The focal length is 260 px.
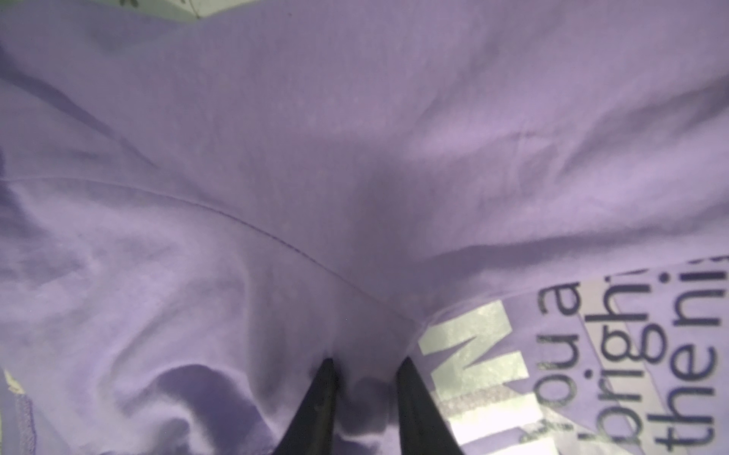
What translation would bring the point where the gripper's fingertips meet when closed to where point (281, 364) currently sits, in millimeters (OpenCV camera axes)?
(-30, -3, 0)

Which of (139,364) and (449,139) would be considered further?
(139,364)

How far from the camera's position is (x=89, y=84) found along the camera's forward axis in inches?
3.52

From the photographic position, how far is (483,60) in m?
0.075

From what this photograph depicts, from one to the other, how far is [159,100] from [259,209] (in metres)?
0.049

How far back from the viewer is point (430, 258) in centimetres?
8.5

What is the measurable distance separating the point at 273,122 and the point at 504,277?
0.294 ft

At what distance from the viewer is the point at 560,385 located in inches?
3.52

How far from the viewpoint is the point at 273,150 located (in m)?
0.087

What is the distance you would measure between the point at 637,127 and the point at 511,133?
0.110 ft

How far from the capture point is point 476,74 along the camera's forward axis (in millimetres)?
76

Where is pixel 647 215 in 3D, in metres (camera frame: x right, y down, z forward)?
(0.083, -0.003, 0.075)

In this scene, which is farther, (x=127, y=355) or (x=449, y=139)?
(x=127, y=355)

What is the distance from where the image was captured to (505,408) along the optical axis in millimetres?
93

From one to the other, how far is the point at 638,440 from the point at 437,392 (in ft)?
0.228

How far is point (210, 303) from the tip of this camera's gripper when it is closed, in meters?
0.062

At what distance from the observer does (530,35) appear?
0.239ft

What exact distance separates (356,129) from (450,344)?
77 millimetres

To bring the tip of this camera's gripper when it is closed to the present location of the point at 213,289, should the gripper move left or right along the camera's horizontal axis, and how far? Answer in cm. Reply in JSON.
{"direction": "left", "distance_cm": 5.5}

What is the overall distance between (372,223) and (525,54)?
0.064 m

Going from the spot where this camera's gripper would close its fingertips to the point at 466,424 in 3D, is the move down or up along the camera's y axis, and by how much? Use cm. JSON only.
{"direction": "down", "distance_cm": 1.7}

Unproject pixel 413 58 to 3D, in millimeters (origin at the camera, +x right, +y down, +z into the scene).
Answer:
(15, -49, 79)

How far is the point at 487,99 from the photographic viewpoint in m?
0.076

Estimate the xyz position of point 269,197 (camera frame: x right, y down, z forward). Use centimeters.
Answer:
(-3.3, -1.0, 8.9)
